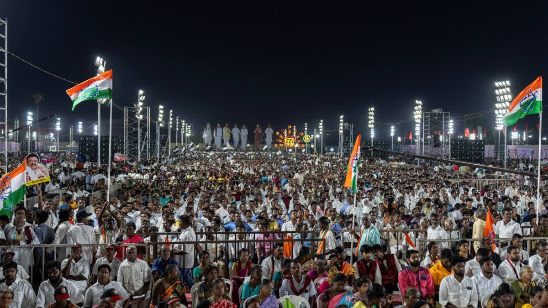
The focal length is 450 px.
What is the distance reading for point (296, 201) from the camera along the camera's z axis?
14375mm

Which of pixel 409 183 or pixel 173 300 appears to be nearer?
pixel 173 300

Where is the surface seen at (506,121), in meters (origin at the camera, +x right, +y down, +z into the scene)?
(5.29, -0.74, 10.12)

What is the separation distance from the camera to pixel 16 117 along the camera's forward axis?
223ft

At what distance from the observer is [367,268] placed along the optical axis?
260 inches

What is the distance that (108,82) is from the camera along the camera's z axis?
11797mm

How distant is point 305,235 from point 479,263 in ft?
10.3

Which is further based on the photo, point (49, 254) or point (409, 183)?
point (409, 183)

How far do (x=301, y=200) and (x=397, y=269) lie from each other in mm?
8296

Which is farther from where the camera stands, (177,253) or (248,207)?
(248,207)

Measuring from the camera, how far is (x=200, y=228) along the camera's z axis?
356 inches

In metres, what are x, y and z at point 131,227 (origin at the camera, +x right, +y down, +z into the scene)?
(-2.37, 1.23, 7.41)

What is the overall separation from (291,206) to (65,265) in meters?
8.47

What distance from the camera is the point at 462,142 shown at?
36.8m

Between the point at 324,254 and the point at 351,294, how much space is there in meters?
1.69

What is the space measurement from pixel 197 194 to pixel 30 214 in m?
7.15

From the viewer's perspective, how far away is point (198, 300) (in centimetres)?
564

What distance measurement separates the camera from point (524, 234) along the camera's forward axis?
31.0 ft

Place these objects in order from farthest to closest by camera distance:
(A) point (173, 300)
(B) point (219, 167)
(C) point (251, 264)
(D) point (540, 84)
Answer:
(B) point (219, 167), (D) point (540, 84), (C) point (251, 264), (A) point (173, 300)

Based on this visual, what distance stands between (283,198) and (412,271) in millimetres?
8353

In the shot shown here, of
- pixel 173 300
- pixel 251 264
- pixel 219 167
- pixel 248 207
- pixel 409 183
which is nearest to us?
pixel 173 300

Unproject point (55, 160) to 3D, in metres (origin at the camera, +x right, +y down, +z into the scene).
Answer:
(-21.21, 0.62, 43.19)

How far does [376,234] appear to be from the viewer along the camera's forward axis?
7.49m
